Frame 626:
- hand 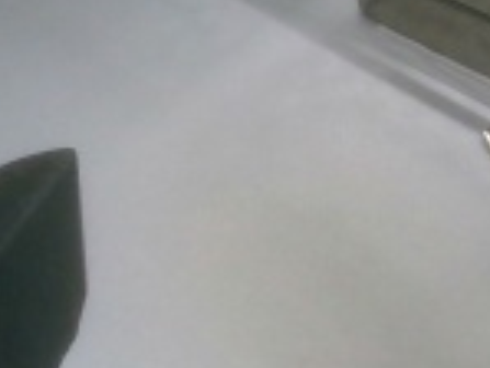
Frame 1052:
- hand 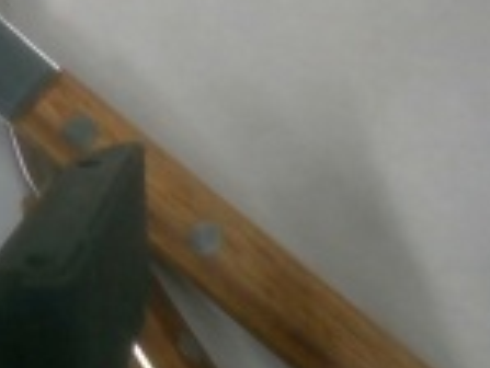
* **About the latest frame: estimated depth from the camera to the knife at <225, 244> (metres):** 0.123
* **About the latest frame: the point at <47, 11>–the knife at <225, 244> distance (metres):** 0.057
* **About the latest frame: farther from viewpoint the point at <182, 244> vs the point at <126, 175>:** point at <182, 244>
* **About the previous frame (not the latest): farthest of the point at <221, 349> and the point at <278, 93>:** point at <278, 93>
